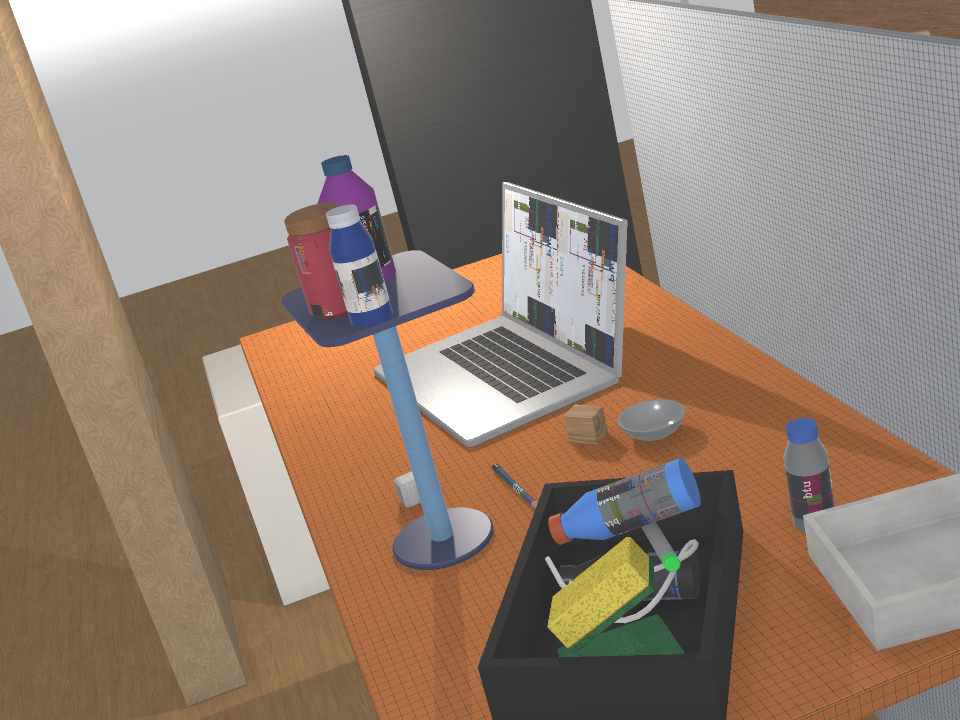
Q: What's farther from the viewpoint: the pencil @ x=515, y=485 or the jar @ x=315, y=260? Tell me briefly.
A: The pencil.
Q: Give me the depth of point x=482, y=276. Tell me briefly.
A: Roughly 219 cm from the viewpoint.
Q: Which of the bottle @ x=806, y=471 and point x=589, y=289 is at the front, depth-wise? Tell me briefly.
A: The bottle @ x=806, y=471 is the nearer one.
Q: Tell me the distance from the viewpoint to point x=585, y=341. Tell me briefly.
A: Depth: 172 cm.
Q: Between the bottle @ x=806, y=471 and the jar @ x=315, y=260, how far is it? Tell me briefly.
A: My estimate is 53 cm.
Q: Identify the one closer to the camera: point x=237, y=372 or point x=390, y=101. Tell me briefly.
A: Point x=390, y=101, it seems.
